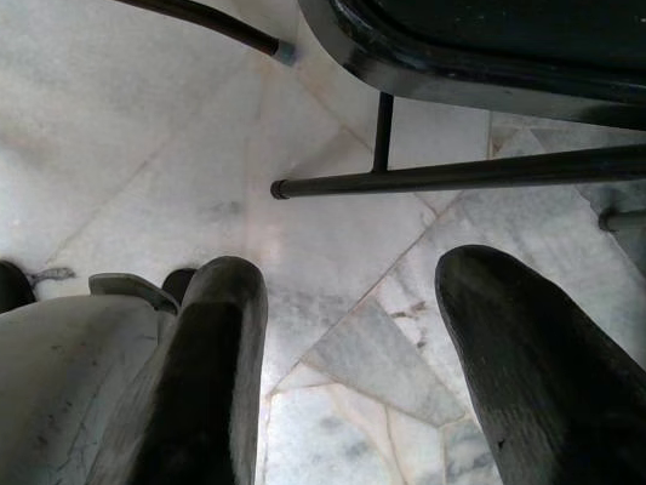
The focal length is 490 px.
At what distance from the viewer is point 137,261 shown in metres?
0.608

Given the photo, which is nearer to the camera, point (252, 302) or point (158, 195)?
point (252, 302)

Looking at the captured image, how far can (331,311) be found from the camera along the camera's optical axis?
0.646 m

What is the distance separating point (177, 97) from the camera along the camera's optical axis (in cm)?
60.5

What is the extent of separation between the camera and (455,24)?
8.41 inches

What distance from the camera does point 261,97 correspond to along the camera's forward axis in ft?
2.029

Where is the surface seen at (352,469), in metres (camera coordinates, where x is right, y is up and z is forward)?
(0.038, -0.304, 0.656)

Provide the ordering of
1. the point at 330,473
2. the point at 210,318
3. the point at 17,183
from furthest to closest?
the point at 330,473, the point at 17,183, the point at 210,318

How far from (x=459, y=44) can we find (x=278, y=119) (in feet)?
1.412

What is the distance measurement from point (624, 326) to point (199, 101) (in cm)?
65.7

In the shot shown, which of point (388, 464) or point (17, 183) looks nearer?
point (17, 183)

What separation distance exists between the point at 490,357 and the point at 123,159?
60.2 cm

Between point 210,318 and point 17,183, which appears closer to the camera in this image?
point 210,318

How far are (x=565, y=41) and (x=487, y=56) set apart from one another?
0.116 ft

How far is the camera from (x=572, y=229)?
69.1 cm

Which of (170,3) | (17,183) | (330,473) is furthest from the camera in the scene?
(330,473)

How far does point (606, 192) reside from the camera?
69.5cm

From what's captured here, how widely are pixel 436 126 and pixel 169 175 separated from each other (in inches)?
13.92

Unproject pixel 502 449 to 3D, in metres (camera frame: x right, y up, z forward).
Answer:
(0.028, -0.032, 0.077)

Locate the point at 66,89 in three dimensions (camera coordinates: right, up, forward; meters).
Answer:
(-0.317, 0.189, 0.588)

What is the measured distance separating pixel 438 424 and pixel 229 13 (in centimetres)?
58.7

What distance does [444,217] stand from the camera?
66.0 cm

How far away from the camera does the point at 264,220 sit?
62.8cm
